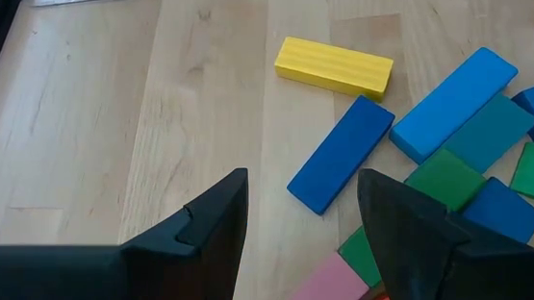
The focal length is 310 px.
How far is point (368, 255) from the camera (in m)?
0.15
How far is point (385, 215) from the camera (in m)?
0.08
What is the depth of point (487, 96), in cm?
17.2
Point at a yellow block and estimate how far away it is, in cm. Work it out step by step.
Pixel: (351, 72)
Edge pixels: (278, 56), (387, 80)
Size in the image = sqrt((387 - 278)^2 + (80 - 56)^2) = 112 px
Real size ≈ 7.1 cm
Distance = focal length * real size / size in the image = 310 * 7.1 / 112 = 19.7 cm
